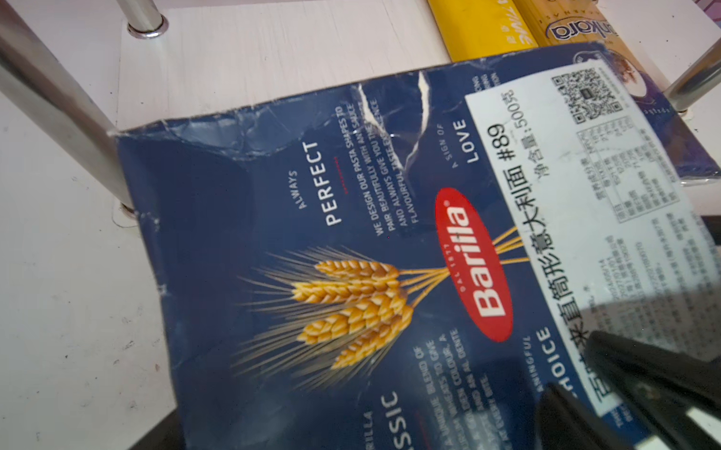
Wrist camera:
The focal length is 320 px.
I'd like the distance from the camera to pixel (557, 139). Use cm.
12.3 centimetres
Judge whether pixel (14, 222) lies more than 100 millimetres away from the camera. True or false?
True
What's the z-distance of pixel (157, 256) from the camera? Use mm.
93 millimetres
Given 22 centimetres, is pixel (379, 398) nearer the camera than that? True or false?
True
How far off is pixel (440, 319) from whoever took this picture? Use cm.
10.4 centimetres
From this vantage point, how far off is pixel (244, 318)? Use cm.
9.4 centimetres
